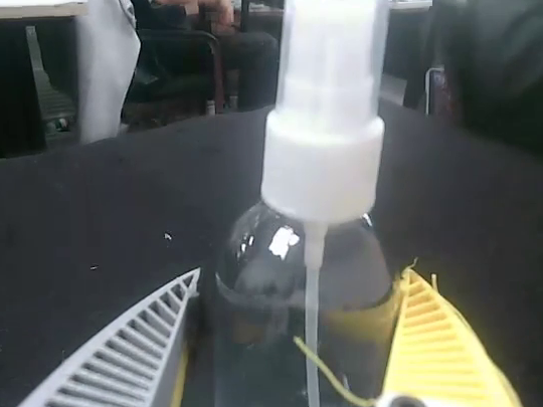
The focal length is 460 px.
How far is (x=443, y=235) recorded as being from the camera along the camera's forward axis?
0.923 ft

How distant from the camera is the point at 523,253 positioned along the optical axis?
0.270 meters

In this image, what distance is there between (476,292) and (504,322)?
2.1cm

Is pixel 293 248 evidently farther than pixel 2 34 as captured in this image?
No

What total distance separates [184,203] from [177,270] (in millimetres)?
68

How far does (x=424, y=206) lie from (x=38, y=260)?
237 mm

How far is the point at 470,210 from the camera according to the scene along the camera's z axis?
0.310 meters

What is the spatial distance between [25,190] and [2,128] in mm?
1016

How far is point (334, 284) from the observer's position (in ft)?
0.332

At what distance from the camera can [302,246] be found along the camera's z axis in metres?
0.104

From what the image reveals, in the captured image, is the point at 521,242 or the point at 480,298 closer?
the point at 480,298

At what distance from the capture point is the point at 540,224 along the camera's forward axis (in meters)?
0.300

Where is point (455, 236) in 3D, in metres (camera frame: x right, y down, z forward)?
(0.110, 0.020, 0.281)

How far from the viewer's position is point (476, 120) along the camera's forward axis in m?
0.441

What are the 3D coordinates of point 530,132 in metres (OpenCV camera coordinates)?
(0.216, -0.060, 0.392)

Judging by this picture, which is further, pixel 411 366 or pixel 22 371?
pixel 22 371

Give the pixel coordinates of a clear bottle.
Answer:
(274, 290)

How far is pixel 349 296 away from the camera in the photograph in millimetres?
101
